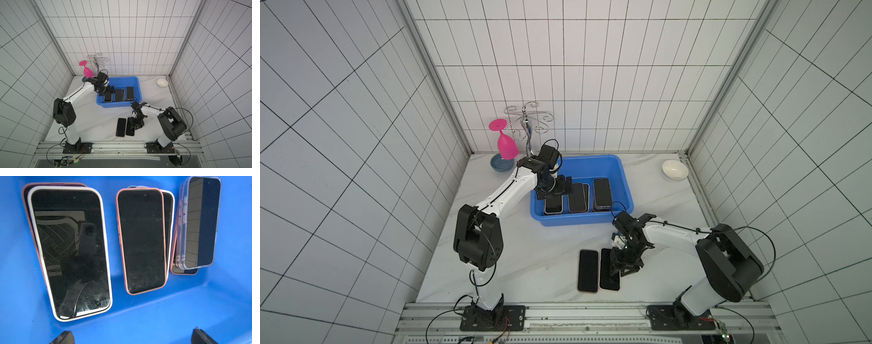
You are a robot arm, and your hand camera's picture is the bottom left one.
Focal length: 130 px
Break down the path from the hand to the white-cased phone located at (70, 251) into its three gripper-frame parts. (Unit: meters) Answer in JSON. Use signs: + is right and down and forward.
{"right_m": -0.067, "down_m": -0.030, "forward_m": 0.079}
